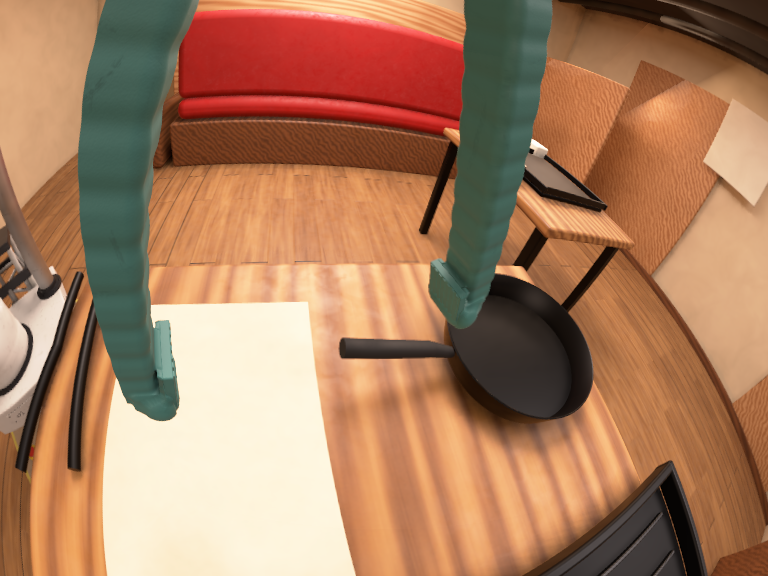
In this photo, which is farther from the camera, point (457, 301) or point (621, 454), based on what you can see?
point (621, 454)

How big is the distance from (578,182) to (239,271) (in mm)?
1637

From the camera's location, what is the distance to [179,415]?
10.34 inches

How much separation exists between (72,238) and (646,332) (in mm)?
4251

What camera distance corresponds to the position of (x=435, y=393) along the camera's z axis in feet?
1.198

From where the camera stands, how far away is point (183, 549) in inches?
6.63

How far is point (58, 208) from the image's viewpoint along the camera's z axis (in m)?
1.354

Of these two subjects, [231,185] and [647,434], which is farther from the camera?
[231,185]

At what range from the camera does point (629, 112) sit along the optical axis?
2.373 m

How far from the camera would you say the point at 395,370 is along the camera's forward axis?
37.7 centimetres

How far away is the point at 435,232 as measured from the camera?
2.013 m

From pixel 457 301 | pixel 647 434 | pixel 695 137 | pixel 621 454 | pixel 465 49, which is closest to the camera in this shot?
pixel 465 49

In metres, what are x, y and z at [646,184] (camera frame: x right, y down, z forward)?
(2.903, -1.145, 2.387)

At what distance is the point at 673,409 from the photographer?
1339 mm

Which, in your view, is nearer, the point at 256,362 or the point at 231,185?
the point at 256,362

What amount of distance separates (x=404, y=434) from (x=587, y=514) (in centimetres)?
28.6

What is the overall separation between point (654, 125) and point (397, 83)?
2.886 metres

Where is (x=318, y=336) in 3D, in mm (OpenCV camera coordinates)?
(-84, 62, 387)

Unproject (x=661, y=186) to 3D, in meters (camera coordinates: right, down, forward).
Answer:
(2.965, -1.085, 2.205)

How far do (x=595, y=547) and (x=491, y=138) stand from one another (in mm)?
391

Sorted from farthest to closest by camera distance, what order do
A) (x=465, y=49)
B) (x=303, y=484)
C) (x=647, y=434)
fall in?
1. (x=647, y=434)
2. (x=303, y=484)
3. (x=465, y=49)

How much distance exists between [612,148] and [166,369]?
4260 millimetres

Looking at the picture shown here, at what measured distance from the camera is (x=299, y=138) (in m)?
2.140
